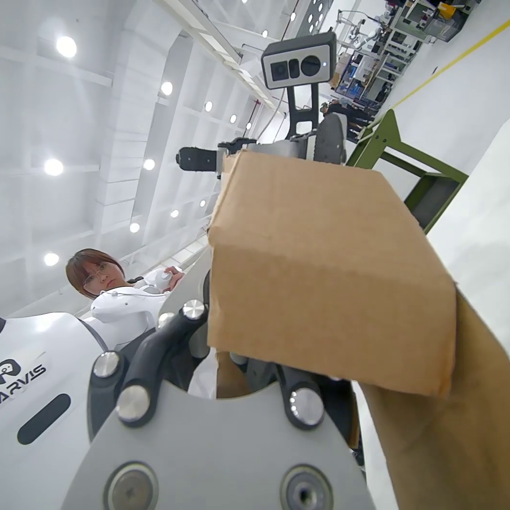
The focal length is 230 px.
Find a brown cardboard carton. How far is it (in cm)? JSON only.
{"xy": [319, 243], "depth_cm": 7.1}
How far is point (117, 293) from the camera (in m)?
0.52
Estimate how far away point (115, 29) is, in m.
3.01
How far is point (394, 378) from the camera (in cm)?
6.0
